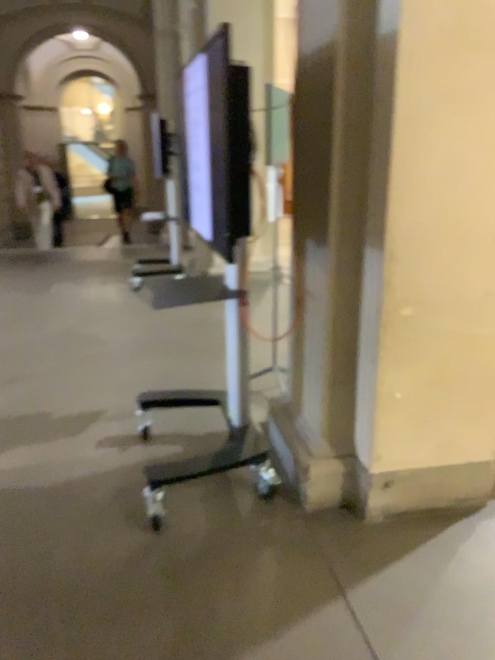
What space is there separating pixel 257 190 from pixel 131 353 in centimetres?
252

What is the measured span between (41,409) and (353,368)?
6.51ft

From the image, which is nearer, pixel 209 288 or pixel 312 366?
pixel 312 366

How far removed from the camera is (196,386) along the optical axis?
3688 millimetres

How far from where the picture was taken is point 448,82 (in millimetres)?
1894

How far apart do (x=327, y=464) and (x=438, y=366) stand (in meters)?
0.63

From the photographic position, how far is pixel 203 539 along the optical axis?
2211 millimetres

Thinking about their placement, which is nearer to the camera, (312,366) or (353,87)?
(353,87)

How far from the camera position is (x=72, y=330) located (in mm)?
4785

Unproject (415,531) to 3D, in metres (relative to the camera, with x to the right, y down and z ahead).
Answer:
(0.68, 0.84, 2.25)

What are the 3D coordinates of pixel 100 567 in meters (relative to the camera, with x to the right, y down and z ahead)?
(-0.54, 0.90, 2.06)

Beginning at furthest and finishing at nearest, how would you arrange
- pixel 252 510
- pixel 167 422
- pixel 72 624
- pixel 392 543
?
1. pixel 167 422
2. pixel 252 510
3. pixel 392 543
4. pixel 72 624

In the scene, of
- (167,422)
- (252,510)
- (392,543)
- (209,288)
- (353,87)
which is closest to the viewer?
(353,87)

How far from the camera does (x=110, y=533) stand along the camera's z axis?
7.36 feet

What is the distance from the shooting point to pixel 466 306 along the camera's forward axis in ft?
7.09

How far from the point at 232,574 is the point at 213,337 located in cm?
264

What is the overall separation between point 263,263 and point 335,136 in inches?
45.8

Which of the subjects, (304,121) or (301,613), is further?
(304,121)

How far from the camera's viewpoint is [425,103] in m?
1.90

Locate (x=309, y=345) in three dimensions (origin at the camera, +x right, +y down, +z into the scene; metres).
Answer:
(0.27, 0.10, 2.40)

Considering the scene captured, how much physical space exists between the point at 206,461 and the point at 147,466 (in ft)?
1.08

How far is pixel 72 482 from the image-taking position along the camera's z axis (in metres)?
2.60

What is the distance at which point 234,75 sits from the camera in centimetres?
176
